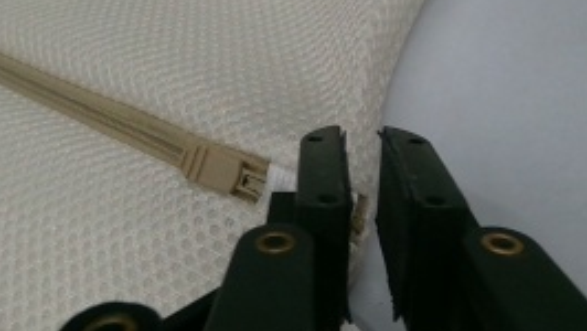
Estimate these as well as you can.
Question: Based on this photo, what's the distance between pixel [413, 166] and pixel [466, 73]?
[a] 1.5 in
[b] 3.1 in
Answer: b

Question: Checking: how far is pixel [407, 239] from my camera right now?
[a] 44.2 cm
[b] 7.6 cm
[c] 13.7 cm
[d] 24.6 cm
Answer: b

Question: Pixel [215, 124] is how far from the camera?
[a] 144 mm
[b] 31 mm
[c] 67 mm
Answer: a

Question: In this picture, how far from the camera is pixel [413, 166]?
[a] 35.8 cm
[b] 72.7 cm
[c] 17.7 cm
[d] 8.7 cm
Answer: d

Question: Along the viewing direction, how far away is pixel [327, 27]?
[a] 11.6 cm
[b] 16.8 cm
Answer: b

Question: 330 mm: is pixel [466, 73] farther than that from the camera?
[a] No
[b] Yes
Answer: a

